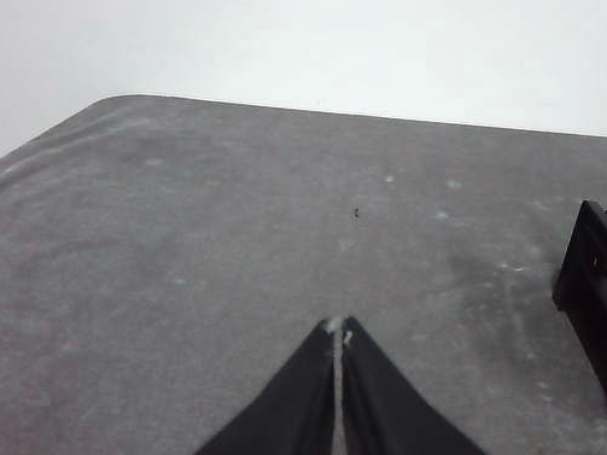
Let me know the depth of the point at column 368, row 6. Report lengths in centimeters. ~66.9 centimeters
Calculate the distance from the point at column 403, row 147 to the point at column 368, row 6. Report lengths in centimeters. ~18.7 centimeters
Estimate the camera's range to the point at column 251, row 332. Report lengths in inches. ~13.6 inches
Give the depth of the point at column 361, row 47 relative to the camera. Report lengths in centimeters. ~69.5 centimeters
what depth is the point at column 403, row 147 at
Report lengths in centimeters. ~63.8 centimeters
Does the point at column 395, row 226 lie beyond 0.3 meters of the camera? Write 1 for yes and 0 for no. 1
